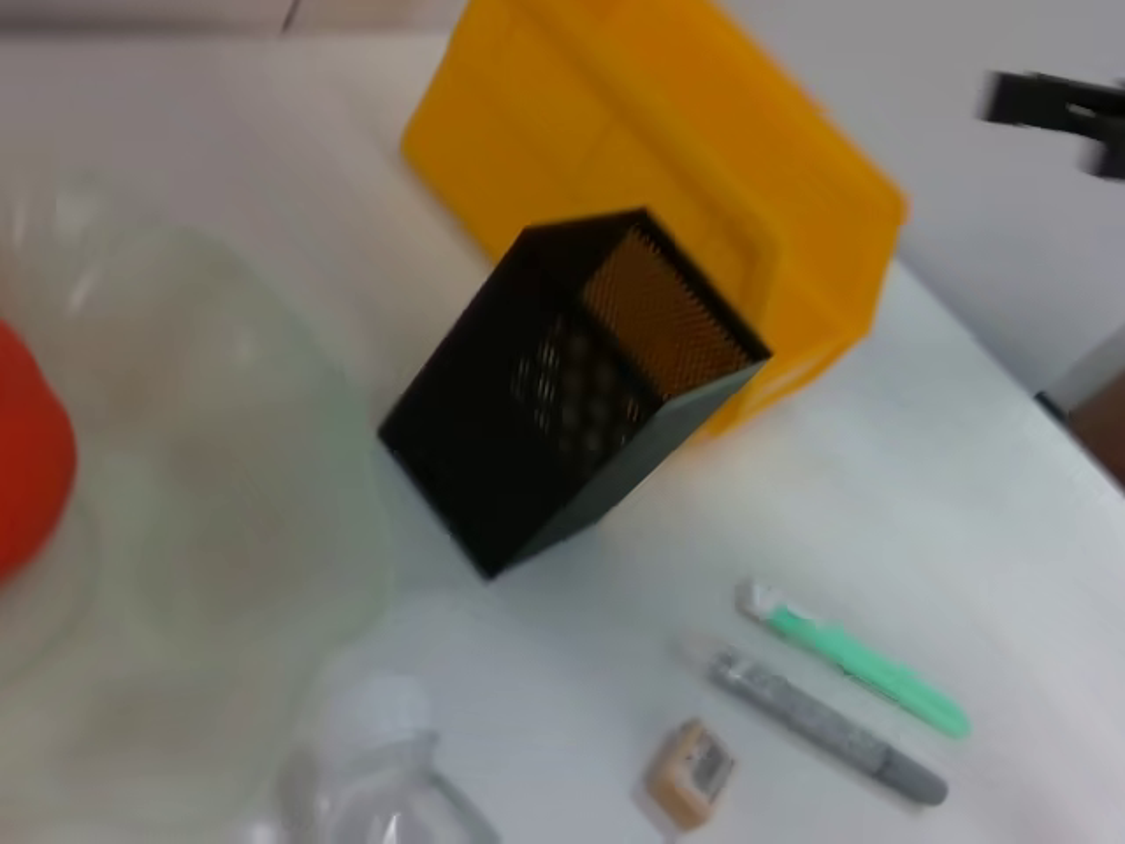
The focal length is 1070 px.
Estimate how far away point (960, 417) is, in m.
0.680
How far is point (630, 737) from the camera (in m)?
0.372
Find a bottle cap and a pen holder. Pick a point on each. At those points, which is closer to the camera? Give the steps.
Bottle cap: pixel (371, 720), depth ≈ 28.1 cm
Pen holder: pixel (579, 412), depth ≈ 33.4 cm
Depths: 28.1 < 33.4
Closer to the camera: bottle cap
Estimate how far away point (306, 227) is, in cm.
44.7
